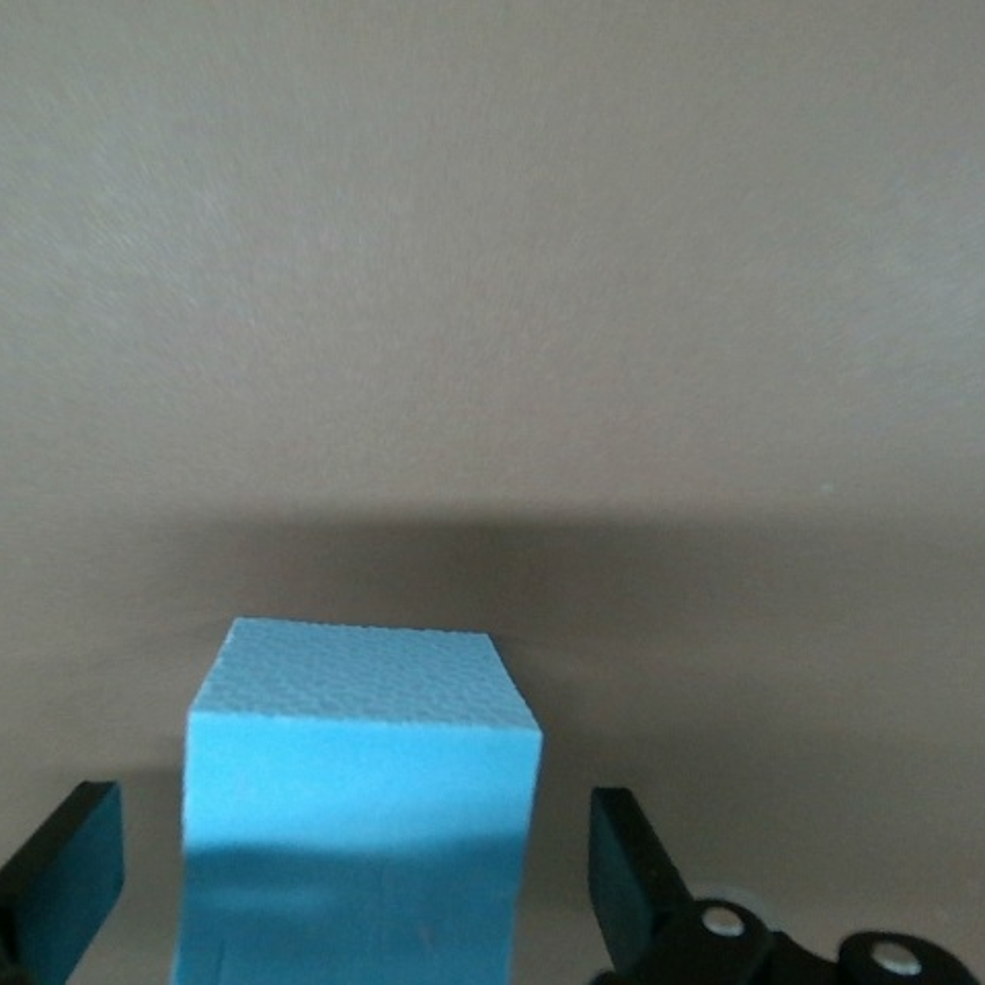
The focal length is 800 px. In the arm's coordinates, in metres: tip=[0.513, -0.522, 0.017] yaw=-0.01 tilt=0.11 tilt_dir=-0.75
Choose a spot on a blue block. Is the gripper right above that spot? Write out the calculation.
Blue block: at (356, 811)
Going straight down, the gripper lands at: (358, 802)
Gap right in the image: about -0.001 m
Gap up in the image: about 0.016 m
Image right, in the arm's axes = (cos(yaw), sin(yaw)) = (cos(-0.01), sin(-0.01)) = (1.000, -0.010)
Image up, in the arm's axes = (-sin(yaw), cos(yaw)) = (0.010, 1.000)
Move = gap right * image right + gap up * image up = -0.001 * (1.000, -0.010) + 0.016 * (0.010, 1.000) = (-0.001, 0.016) m
New position = tip + move = (0.513, -0.522) + (-0.001, 0.016) = (0.512, -0.506) m
Length of the move = sqrt((-0.001)^2 + 0.016^2) = 0.016 m
Lined up (within 0.02 m)? 0.016 < 0.02, so yes
